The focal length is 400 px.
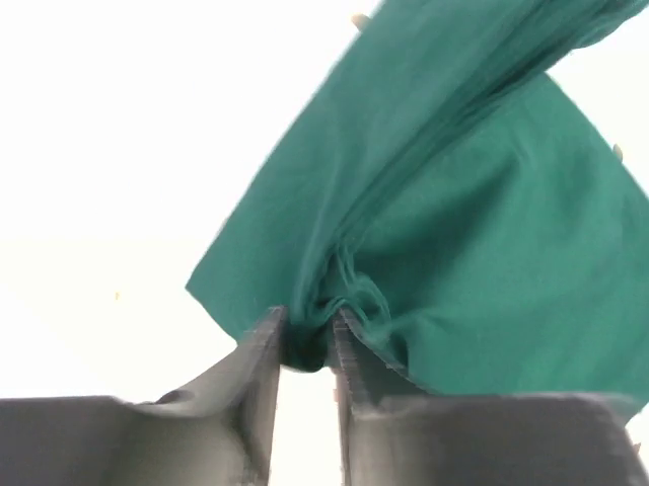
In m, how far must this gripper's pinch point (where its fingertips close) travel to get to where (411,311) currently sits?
0.13

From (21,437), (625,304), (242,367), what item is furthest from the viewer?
(625,304)

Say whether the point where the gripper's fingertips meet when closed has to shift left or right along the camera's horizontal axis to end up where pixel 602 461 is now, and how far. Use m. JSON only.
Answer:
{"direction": "right", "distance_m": 0.029}

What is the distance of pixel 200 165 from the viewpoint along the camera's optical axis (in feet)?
0.89

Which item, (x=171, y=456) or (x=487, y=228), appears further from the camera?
(x=487, y=228)

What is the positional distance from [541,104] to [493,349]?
0.608 feet

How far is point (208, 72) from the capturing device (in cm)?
26.6

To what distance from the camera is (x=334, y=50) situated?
282 mm

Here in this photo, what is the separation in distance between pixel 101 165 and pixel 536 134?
1.005ft

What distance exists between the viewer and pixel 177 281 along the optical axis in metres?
0.28

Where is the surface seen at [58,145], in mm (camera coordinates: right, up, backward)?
(-176, 65, -252)

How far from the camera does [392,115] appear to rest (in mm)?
221

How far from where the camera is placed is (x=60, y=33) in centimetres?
24.6

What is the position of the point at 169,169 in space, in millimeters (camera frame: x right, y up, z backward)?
(-110, 52, -268)

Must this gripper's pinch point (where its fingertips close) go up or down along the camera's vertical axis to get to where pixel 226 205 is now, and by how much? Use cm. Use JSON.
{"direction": "up", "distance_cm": 5.4}

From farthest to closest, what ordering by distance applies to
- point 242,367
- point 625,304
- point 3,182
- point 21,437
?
point 625,304 → point 3,182 → point 242,367 → point 21,437

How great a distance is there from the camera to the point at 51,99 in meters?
0.25

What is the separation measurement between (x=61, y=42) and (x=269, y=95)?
13.2 cm

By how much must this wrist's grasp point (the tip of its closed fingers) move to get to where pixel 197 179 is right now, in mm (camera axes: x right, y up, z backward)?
(-84, 70, -124)

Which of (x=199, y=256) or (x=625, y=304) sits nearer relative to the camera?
(x=199, y=256)

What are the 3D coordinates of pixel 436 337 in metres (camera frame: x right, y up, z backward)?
(0.072, -0.062, -0.269)

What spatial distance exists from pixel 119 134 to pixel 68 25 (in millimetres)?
71

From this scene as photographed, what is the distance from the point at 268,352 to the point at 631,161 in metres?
0.38

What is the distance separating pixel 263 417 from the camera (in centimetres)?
10.0

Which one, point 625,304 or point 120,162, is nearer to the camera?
point 120,162

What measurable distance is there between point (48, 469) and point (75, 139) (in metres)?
0.28

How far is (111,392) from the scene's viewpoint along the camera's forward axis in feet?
0.91
